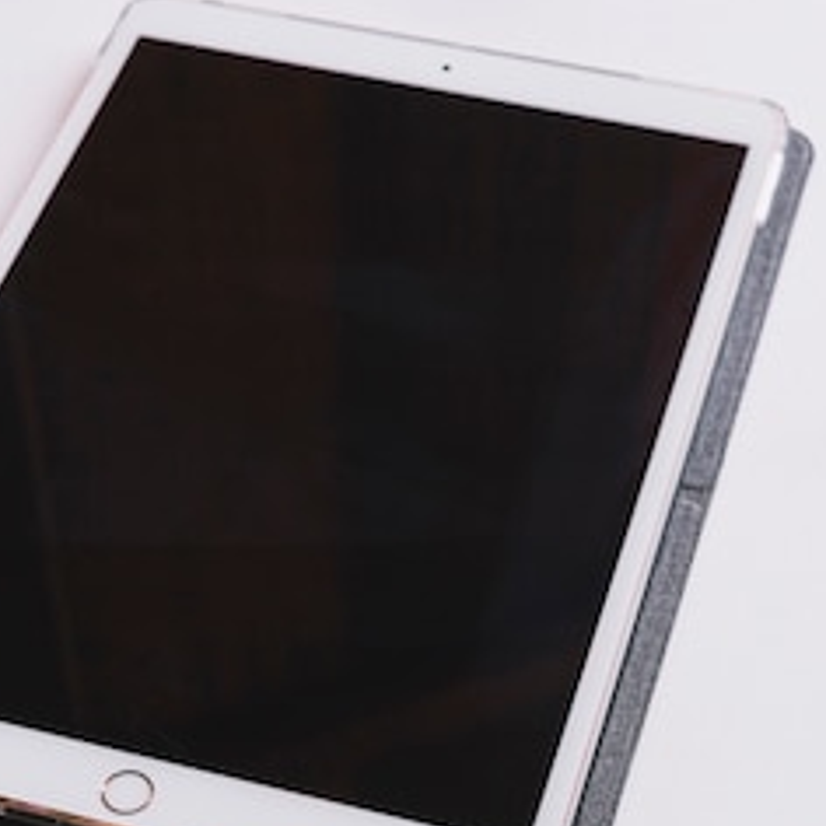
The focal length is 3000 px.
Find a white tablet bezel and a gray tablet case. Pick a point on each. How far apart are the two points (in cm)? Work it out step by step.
White tablet bezel: pixel (215, 796), depth ≈ 67.2 cm
Gray tablet case: pixel (610, 750), depth ≈ 69.0 cm
Difference across the image ≈ 9.1 cm
Depth difference = 69.0 - 67.2 = 1.8 cm
Straight-line distance = sqrt(difference across the image^2 + depth difference^2) = sqrt(9.1^2 + 1.8^2) = 9.3 cm
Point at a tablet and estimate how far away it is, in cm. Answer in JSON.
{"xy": [288, 463], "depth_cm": 72.4}
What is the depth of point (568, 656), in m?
0.686
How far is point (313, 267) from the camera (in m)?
0.762
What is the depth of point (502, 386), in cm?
73.5
